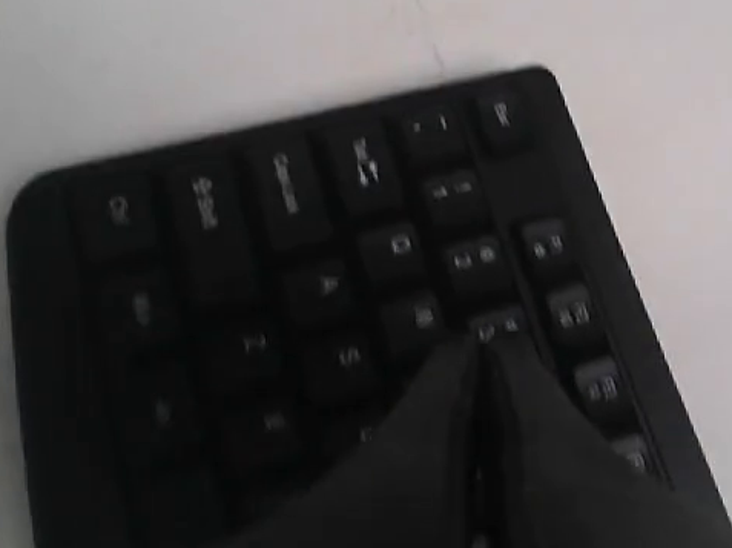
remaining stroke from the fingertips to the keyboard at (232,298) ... 2 in.
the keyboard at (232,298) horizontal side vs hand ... Left.
